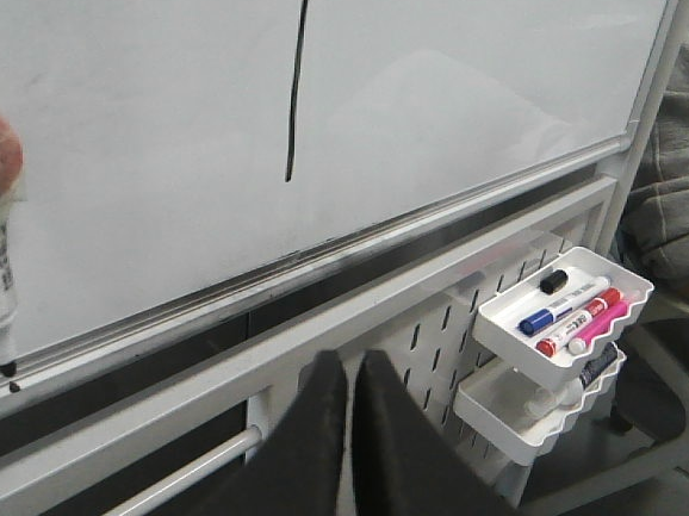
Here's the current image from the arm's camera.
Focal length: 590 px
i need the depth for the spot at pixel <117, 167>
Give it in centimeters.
19.9 centimeters
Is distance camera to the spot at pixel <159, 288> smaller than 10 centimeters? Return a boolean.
False
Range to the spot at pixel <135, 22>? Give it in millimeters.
182 millimeters
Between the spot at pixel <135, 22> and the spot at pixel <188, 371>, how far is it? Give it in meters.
0.155 meters
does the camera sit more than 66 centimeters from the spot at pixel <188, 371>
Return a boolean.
False
